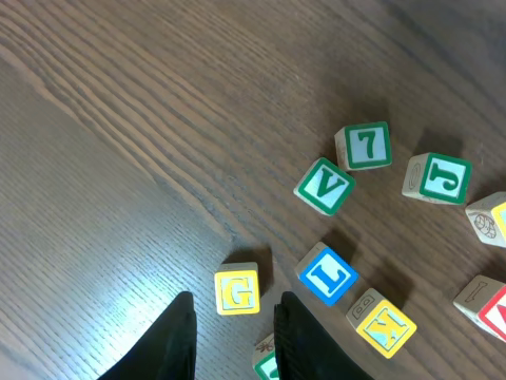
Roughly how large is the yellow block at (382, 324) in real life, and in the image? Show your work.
Physical size ≈ 3.0 cm
Edge pixels: (370, 313), (403, 343)
Apparent size = √((403 − 370)² + (343 − 313)²) = 45 px
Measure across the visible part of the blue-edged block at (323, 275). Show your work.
Physical size ≈ 2.9 cm
Edge pixels: (311, 289), (340, 258)
Apparent size = √((340 − 311)² + (289 − 258)²) = 42 px
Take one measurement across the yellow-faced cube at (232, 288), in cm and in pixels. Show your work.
Physical size ≈ 3.0 cm
Edge pixels: (215, 290), (258, 287)
Apparent size = √((258 − 215)² + (290 − 287)²) = 43 px
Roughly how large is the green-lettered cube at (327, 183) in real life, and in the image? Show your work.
Physical size ≈ 3.3 cm
Edge pixels: (311, 206), (339, 168)
Apparent size = √((339 − 311)² + (206 − 168)²) = 47 px
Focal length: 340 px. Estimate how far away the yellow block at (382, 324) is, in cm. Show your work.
Depth = focal length × physical size ÷ apparent size = 340 × 3.0 ÷ 45 = 22.7 cm
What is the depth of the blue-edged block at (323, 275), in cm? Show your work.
Depth = focal length × physical size ÷ apparent size = 340 × 2.9 ÷ 42 = 23.5 cm
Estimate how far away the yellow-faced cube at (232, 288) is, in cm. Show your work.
Depth = focal length × physical size ÷ apparent size = 340 × 3.0 ÷ 43 = 23.7 cm
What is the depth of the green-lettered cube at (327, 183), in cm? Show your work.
Depth = focal length × physical size ÷ apparent size = 340 × 3.3 ÷ 47 = 23.9 cm
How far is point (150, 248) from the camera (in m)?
0.276
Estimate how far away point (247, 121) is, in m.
0.272
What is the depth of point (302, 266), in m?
0.250
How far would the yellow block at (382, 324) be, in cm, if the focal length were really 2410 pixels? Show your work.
Depth = focal length × physical size ÷ apparent size = 2410 × 3.0 ÷ 45 = 160.7 cm
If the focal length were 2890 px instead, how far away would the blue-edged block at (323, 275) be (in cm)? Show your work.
Depth = focal length × physical size ÷ apparent size = 2890 × 2.9 ÷ 42 = 199.5 cm
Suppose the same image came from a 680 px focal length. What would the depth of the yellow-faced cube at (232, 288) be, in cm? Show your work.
Depth = focal length × physical size ÷ apparent size = 680 × 3.0 ÷ 43 = 47.4 cm
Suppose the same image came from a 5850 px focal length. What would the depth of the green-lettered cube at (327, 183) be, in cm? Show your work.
Depth = focal length × physical size ÷ apparent size = 5850 × 3.3 ÷ 47 = 410.7 cm
